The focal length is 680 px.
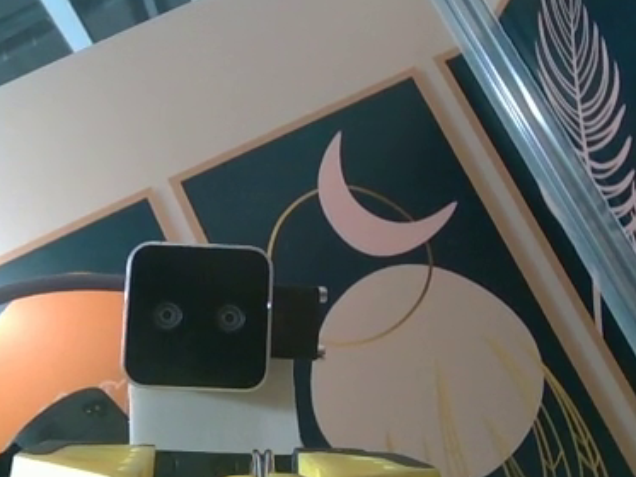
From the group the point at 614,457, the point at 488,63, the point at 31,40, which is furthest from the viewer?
the point at 31,40

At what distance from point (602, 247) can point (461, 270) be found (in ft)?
0.502

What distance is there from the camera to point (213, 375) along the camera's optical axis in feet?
0.623

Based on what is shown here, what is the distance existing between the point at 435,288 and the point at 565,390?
17.8 cm

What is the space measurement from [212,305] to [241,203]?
1.969 ft

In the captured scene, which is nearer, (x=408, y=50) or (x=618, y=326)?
(x=618, y=326)

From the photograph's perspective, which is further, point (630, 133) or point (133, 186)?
point (133, 186)

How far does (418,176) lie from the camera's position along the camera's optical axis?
2.649ft

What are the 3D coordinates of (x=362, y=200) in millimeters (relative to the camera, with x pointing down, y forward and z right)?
(-44, 798, 50)

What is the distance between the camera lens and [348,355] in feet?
2.491

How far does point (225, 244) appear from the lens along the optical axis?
77.6cm

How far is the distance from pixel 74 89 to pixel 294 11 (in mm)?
285

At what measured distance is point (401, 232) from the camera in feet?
2.600

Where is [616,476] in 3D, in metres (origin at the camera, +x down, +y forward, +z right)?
(0.256, 0.744, 0.319)

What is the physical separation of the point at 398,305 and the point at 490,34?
0.336 metres

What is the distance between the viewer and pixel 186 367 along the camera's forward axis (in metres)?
0.189

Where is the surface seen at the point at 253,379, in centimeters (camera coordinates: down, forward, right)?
(4.0, 19.2, -1.9)

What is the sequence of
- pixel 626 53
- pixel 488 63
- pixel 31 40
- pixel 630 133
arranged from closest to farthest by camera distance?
pixel 626 53 → pixel 630 133 → pixel 488 63 → pixel 31 40

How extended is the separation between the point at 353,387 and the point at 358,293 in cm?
10.5

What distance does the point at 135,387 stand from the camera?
18.8 centimetres

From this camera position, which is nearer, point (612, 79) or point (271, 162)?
point (612, 79)

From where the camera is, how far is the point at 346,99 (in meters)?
0.821

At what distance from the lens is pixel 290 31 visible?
0.834 m
